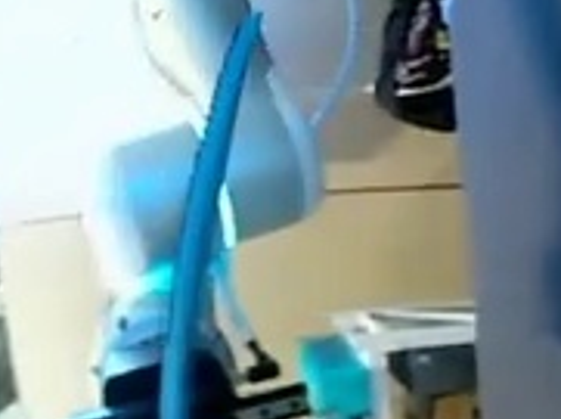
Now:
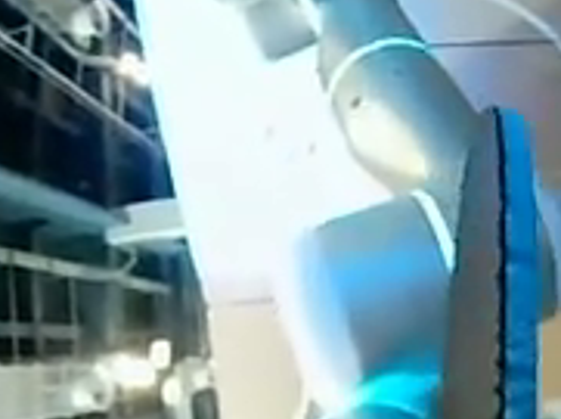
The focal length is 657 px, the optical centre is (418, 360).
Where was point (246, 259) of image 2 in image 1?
[36, 179]
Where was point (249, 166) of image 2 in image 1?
[40, 81]
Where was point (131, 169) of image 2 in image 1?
out of view
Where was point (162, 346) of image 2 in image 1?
out of view
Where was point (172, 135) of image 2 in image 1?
out of view
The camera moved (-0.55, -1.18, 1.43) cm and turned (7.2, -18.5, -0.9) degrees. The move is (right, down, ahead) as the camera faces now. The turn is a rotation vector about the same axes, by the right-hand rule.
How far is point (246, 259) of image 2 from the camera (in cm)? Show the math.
Match in image 1: (36, 179)
Lens distortion: too large to triangulate
Estimated depth ~ 198.5 cm
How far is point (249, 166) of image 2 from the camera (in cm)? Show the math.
Match in image 1: (40, 81)
Lens distortion: too large to triangulate
Estimated depth ~ 180.0 cm
